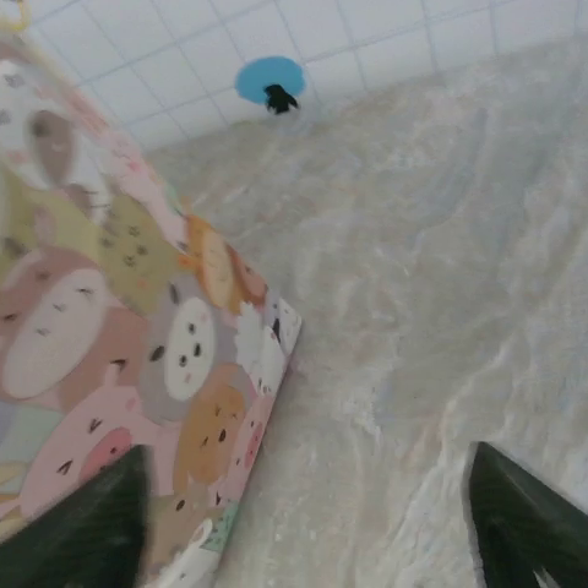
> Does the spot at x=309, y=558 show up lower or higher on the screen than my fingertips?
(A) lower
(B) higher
A
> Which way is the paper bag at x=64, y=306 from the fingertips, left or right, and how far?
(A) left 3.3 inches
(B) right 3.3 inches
A
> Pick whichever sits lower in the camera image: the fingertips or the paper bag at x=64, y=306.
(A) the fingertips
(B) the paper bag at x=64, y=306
A
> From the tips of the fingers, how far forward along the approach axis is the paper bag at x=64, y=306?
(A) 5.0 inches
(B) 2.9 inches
B
